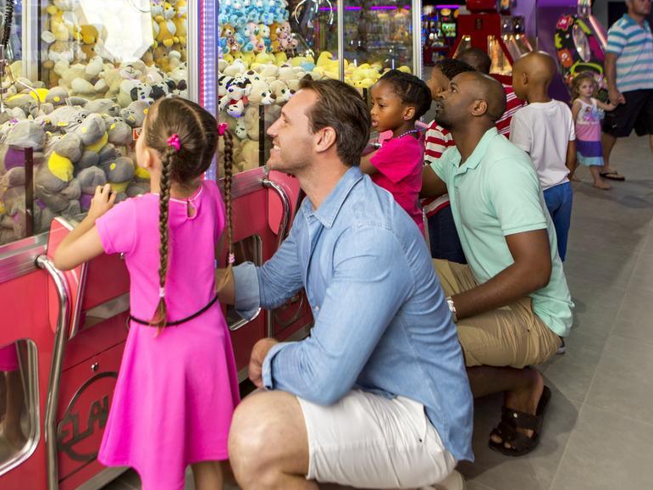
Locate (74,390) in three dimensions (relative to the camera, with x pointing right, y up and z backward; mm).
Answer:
(-627, -361, -1809)

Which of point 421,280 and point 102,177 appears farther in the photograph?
point 102,177

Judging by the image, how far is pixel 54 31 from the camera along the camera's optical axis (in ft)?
7.26

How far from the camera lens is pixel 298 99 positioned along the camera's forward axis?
1.63m

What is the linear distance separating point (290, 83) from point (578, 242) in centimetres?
259

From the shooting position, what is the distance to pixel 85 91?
2.16m

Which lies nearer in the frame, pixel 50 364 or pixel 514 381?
pixel 50 364

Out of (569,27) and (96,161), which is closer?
(96,161)

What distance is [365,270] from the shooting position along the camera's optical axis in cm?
143

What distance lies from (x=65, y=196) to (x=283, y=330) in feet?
4.01

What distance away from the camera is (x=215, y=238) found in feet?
5.70

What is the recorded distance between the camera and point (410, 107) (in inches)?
105

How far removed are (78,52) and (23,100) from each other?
0.26 metres

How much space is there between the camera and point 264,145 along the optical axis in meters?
2.58

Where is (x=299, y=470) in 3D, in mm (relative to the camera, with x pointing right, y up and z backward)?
(-55, -455, -1494)

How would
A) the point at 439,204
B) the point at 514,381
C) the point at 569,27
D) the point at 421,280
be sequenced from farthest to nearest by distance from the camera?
the point at 569,27, the point at 439,204, the point at 514,381, the point at 421,280

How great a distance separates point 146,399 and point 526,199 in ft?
3.94

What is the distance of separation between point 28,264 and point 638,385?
2184 mm

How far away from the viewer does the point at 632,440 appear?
238 centimetres

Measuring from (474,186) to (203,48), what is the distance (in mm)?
928

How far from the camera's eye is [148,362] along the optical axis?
63.5 inches

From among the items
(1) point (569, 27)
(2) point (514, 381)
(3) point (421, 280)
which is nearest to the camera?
(3) point (421, 280)

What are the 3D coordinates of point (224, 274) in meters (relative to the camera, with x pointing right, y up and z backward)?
(-0.26, -0.07, -1.83)
